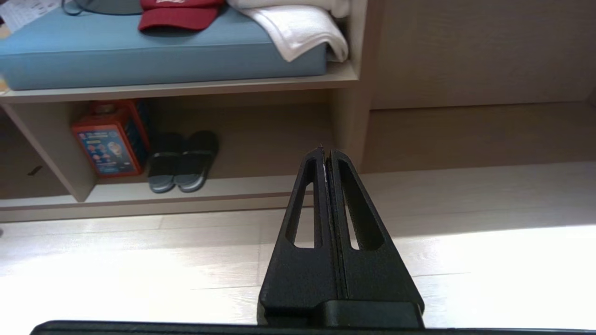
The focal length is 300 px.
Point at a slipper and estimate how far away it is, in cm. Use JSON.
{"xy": [199, 154], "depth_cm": 99.2}
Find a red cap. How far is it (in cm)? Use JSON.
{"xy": [191, 14], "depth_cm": 66.2}
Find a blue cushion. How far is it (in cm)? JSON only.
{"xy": [87, 50], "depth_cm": 62.9}
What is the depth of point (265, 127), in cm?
114.7
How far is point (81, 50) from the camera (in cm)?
62.9
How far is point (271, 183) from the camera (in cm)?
94.0
